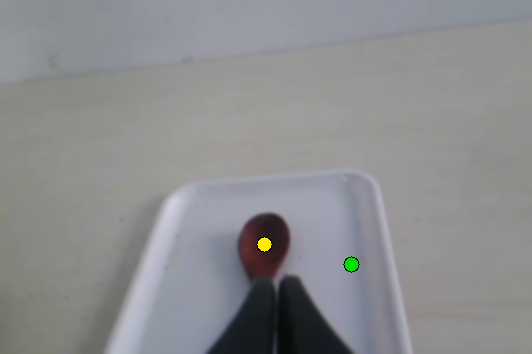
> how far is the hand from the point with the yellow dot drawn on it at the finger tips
21.4 centimetres, roughly.
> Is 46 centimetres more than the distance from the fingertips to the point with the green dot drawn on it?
yes
